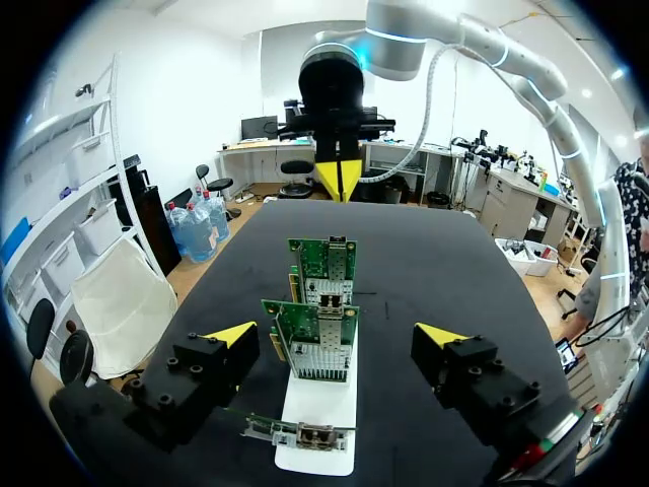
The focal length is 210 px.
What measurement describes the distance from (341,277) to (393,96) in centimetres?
295.0

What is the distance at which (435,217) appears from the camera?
1.880 ft

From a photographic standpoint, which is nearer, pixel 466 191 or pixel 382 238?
pixel 382 238

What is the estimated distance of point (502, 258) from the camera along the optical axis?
41.3 cm

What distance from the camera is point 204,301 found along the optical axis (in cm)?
31.2

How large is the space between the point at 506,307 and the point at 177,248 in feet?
7.065

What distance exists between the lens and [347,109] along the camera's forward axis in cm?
21.0

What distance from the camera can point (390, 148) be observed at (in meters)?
2.477

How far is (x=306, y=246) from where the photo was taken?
0.662ft

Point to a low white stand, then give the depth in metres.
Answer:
(316, 416), 0.176 metres

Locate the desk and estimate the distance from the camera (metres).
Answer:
[436, 284], 0.355 metres

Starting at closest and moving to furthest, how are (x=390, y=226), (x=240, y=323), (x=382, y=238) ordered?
(x=240, y=323)
(x=382, y=238)
(x=390, y=226)

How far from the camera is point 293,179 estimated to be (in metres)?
3.054

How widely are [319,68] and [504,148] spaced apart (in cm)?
214.5

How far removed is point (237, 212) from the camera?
2.288 metres

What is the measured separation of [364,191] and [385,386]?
2244 mm

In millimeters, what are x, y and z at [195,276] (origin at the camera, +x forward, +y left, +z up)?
(1440, 1115, -227)

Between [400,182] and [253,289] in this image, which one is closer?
[253,289]

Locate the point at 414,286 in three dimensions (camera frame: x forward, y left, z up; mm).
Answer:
(355, -141, -68)
